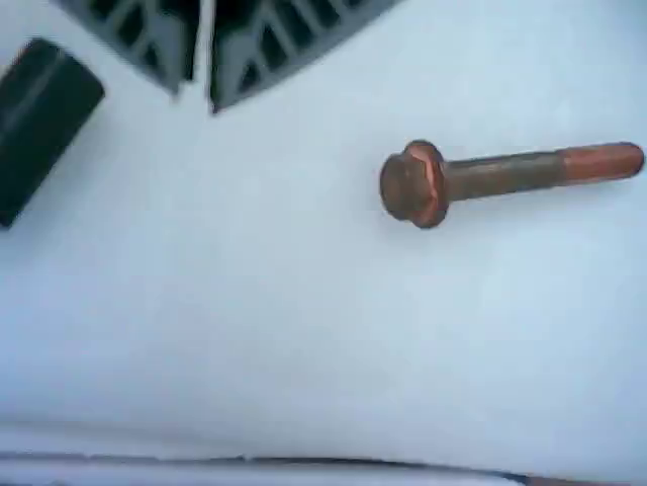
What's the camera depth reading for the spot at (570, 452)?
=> roughly 8.4 inches
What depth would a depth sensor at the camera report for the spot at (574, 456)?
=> roughly 8.4 inches
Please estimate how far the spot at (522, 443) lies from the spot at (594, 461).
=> roughly 1.3 inches
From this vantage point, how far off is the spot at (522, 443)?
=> roughly 8.6 inches
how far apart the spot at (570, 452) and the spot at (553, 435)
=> roughly 0.4 inches
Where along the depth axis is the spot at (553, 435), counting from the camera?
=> roughly 8.5 inches
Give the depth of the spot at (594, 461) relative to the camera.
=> roughly 8.3 inches
